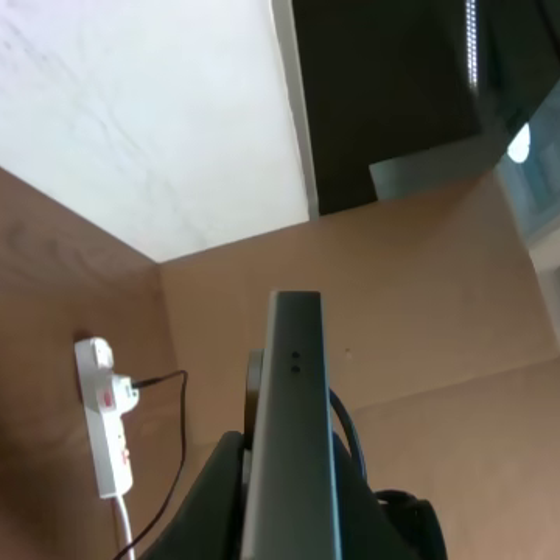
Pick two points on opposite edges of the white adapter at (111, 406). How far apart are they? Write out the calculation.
Actual size ≈ 20.4 cm
Edge pixels: (100, 338), (125, 490)
Size in the image = √((125 − 100)² + (490 − 338)²) = 154 px
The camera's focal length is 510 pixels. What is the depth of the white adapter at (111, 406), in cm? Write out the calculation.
Depth = focal length × actual size / size in the image = 510 × 20.4 / 154 = 67.6 cm
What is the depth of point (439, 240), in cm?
105.2
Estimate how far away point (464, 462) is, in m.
0.970
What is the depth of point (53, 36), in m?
0.440
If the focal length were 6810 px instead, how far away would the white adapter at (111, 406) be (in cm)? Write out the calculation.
Depth = focal length × actual size / size in the image = 6810 × 20.4 / 154 = 902.1 cm
